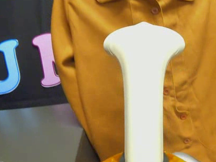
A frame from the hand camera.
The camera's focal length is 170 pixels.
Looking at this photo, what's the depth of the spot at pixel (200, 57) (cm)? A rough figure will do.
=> It's about 34 cm away.
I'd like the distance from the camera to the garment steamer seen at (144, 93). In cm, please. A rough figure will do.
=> The camera is 13 cm from the garment steamer seen at (144, 93).
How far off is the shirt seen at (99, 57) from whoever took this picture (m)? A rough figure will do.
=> 0.35 m from the camera.
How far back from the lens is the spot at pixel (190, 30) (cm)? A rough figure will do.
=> That's 33 cm.
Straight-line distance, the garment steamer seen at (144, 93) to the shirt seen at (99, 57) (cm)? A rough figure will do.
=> That's roughly 24 cm.
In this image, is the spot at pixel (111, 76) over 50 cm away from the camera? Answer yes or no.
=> No
